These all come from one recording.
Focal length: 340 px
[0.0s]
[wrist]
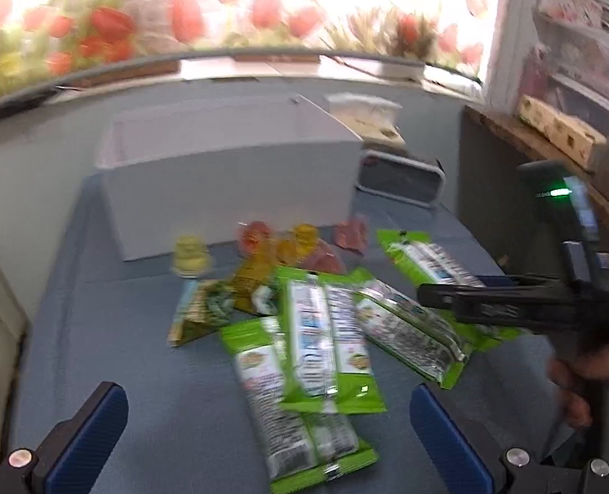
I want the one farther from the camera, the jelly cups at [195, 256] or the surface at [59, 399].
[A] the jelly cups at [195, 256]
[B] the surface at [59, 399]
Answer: [A]
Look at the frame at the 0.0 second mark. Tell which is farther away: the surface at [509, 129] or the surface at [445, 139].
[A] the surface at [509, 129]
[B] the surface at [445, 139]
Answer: [B]
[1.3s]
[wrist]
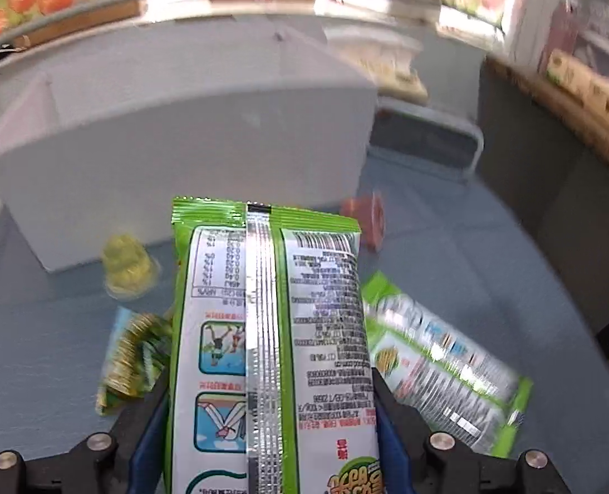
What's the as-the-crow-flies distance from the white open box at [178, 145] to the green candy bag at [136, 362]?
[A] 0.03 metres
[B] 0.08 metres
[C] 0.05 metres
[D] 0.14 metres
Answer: [D]
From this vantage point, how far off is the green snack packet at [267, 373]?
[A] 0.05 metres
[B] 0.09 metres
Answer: [B]
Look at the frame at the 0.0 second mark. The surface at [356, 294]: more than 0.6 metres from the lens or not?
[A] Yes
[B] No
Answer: [B]
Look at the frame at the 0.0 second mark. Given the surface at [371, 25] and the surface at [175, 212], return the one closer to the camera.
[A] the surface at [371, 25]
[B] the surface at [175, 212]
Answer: [B]
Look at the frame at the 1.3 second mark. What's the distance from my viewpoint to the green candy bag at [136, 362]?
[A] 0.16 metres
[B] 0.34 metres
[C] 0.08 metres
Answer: [A]
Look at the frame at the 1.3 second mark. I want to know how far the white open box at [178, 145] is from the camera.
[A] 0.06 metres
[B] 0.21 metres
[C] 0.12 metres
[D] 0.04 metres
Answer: [B]
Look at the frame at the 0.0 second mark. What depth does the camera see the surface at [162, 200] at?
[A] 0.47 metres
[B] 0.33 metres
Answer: [B]
